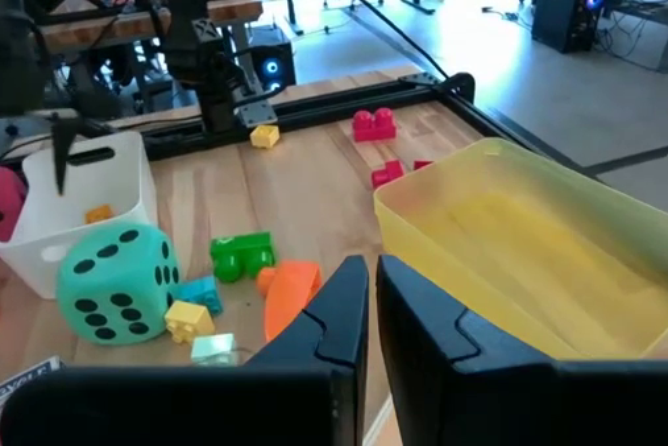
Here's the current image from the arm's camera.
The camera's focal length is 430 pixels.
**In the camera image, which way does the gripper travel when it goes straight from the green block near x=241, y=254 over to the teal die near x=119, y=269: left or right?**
left

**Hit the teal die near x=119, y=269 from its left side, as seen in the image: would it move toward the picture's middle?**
yes

